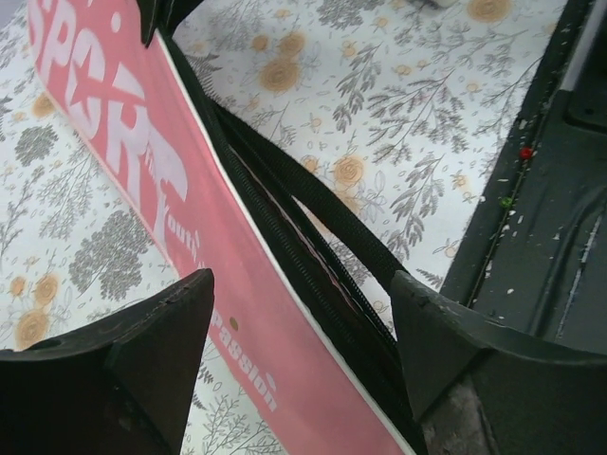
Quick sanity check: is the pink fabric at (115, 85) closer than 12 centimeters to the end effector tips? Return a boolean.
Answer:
False
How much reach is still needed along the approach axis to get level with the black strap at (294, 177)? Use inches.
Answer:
3 inches.
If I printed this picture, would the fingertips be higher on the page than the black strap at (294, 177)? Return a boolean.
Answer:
False.
